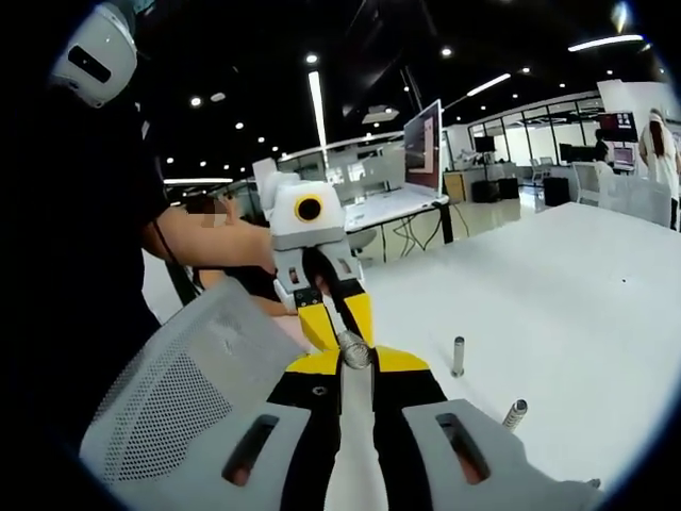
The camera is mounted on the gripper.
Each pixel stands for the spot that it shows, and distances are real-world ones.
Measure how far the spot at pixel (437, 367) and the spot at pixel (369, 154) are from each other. approx. 539.0 centimetres
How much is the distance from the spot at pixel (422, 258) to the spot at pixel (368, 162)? approx. 493.6 centimetres
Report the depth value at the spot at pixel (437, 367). approx. 24.4 centimetres
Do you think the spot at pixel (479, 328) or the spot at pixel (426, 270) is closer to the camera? the spot at pixel (479, 328)
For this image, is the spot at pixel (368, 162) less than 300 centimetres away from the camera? no
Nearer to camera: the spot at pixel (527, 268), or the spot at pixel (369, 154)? the spot at pixel (527, 268)
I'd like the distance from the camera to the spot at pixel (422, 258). approx. 59.8 centimetres
